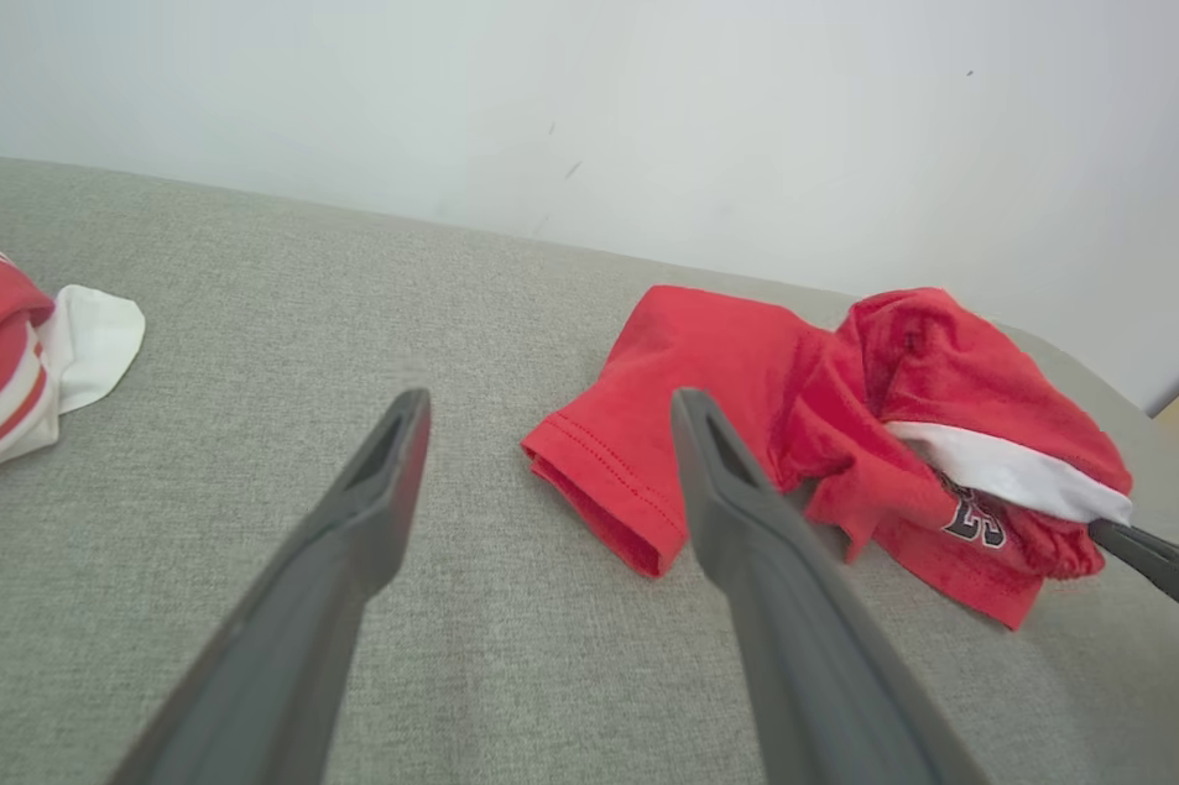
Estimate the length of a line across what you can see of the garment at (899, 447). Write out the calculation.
True size ~ 22.0 cm
Opposite edges: (574, 401), (1131, 481)
Size in pixels = sqrt((1131 - 574)**2 + (481 - 401)**2) = 563 px
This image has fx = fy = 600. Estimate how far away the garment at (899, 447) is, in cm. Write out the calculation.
Distance = focal length * true size / size in pixels = 600 * 22.0 / 563 = 23.4 cm
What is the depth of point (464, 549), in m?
0.206
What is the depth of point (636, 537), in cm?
22.1
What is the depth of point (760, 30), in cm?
53.7
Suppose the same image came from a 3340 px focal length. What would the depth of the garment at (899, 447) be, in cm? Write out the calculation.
Distance = focal length * true size / size in pixels = 3340 * 22.0 / 563 = 130.5 cm
